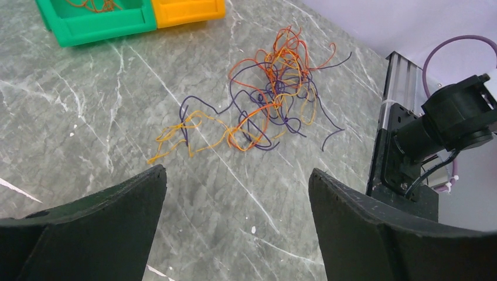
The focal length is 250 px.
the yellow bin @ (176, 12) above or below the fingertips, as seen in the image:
above
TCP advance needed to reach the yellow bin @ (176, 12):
11 inches
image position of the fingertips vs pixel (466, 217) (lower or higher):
higher
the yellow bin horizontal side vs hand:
left
